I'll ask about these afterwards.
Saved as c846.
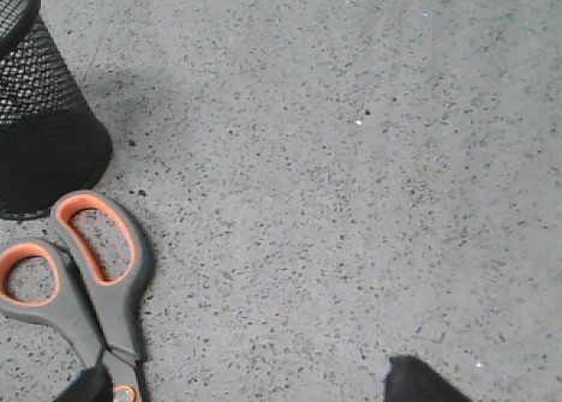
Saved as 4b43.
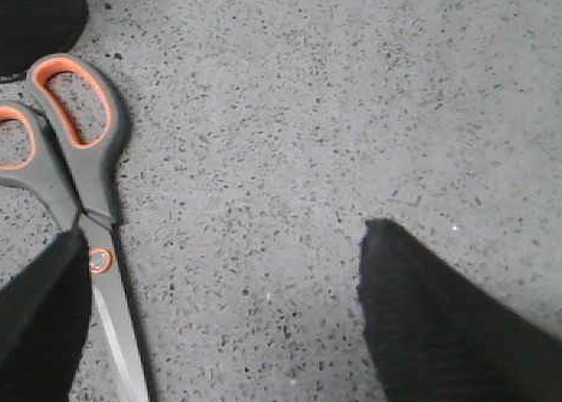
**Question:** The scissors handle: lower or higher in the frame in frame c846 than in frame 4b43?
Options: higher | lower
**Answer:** lower

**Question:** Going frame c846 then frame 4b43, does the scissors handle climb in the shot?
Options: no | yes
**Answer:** yes

